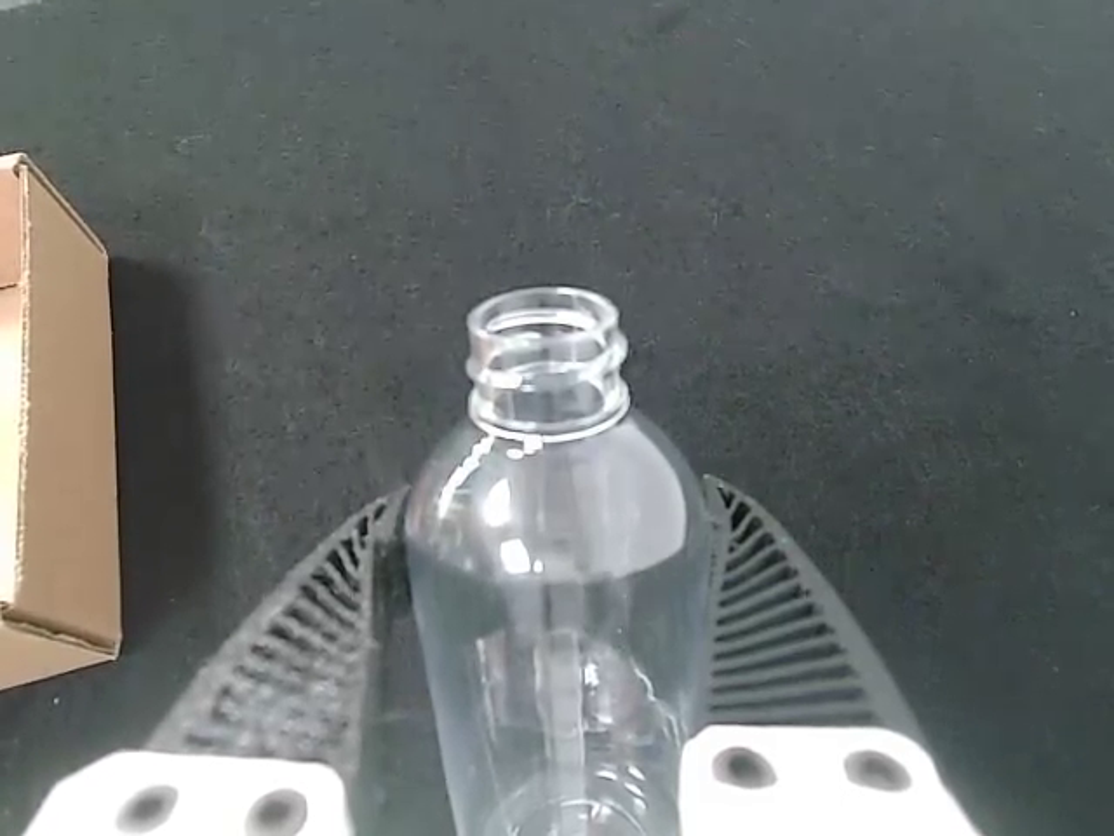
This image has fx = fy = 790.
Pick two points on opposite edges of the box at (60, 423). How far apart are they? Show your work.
Physical span ≈ 15.6 cm
Edges: (60, 195), (60, 673)
Apparent span = 673 − 195 = 478 px
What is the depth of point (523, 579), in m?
0.131
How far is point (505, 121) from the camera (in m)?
0.314
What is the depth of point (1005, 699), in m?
0.205
